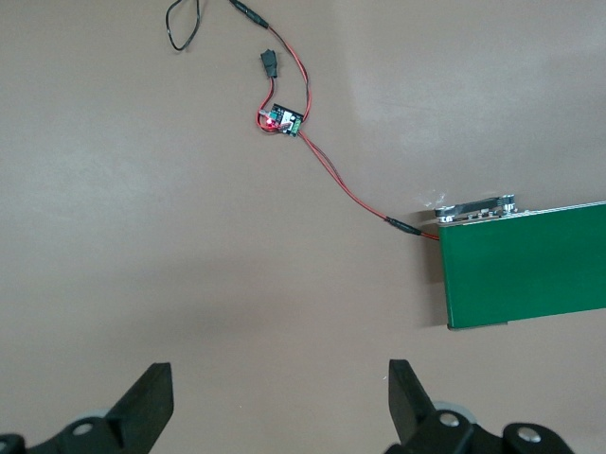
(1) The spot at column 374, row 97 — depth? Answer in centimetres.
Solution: 54.7 cm.
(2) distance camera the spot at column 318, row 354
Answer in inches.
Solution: 23.9 in.
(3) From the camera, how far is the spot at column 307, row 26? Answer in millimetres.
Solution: 536 mm.
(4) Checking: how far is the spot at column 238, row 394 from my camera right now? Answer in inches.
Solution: 24.5 in.
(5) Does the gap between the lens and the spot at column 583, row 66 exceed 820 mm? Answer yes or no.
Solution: No.
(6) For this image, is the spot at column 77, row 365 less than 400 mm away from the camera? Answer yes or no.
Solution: No.
